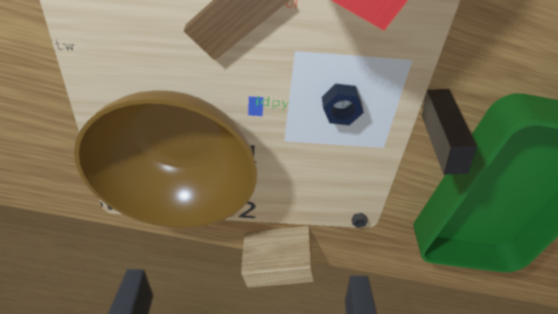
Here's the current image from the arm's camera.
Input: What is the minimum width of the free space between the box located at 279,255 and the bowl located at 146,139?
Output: 7.0 cm.
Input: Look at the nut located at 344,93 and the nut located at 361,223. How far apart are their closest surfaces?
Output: 11.5 cm.
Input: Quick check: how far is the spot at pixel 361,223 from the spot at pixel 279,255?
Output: 8.1 cm.
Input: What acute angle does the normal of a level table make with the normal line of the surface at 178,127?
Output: 0 deg.
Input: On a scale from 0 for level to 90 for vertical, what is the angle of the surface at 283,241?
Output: 90 deg.
